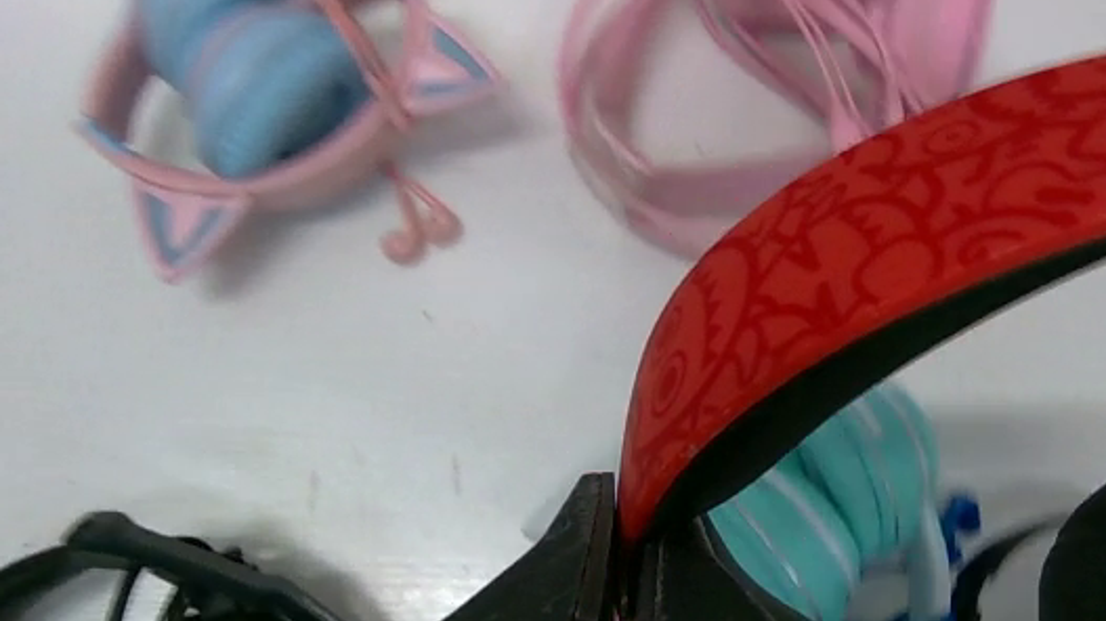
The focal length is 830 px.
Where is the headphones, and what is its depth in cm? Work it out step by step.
Position in the image: (301, 110)
Edge pixels: (86, 102), (494, 69)
Size in pixels = sqrt((494 - 86)^2 + (102 - 69)^2) = 409 px
True size ≈ 17.7 cm
Depth = focal length * true size / size in pixels = 830 * 17.7 / 409 = 35.9 cm
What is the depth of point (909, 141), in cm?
9.9
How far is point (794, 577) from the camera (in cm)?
31.5
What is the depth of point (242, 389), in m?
0.38
